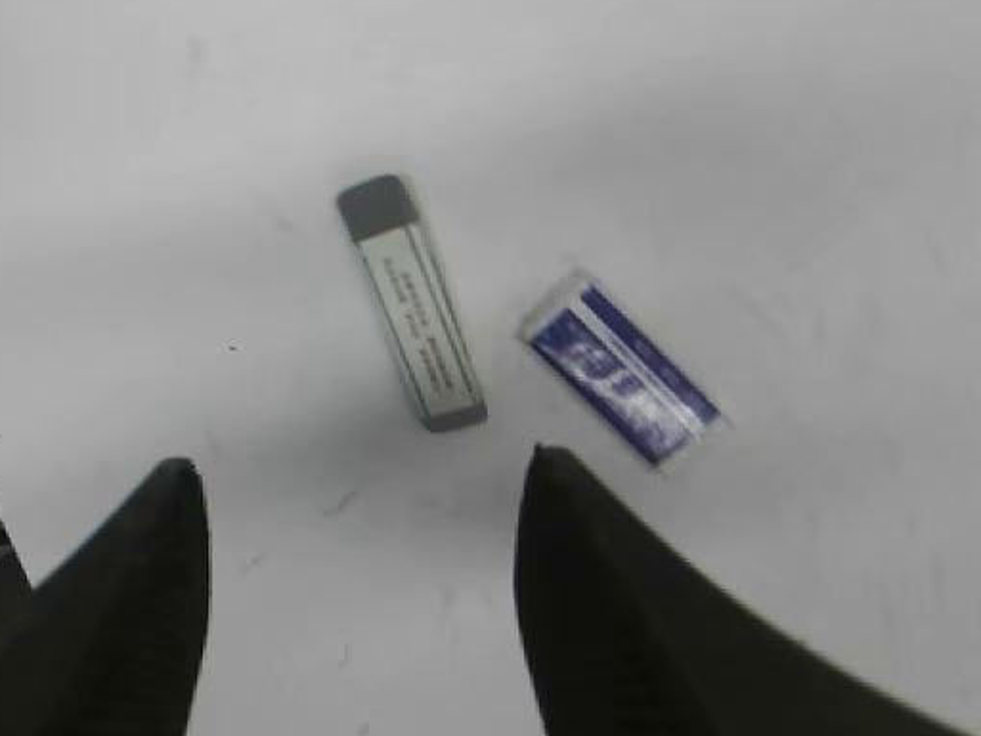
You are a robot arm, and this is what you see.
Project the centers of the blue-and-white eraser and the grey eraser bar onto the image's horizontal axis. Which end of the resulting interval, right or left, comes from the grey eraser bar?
left

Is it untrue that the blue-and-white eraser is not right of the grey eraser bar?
yes

